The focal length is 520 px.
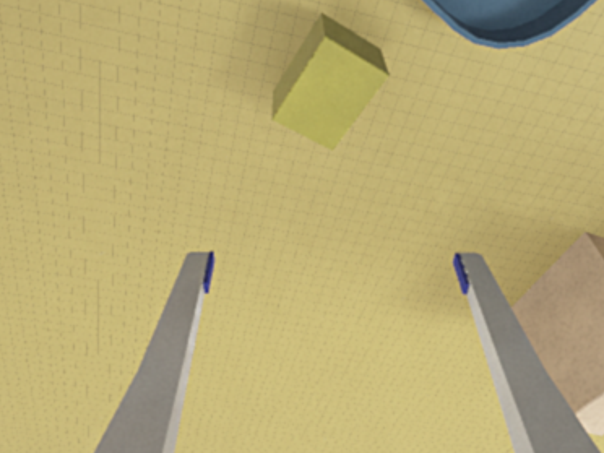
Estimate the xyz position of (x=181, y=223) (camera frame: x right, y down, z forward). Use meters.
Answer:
(-0.074, -0.002, 0.320)

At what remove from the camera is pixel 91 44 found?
0.806ft

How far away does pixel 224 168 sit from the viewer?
0.963 feet

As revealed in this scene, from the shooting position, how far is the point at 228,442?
499 millimetres

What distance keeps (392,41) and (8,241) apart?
258 mm

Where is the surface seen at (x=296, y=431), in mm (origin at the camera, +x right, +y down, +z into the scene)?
(-5, 188, 488)

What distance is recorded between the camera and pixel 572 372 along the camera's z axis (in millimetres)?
312

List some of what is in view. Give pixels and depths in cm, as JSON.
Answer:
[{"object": "block", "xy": [328, 83], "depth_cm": 22.8}]

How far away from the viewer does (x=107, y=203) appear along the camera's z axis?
0.309 meters

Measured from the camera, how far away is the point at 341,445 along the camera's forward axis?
0.509m

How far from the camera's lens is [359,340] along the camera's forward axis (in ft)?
1.313

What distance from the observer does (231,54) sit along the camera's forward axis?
25.0 cm
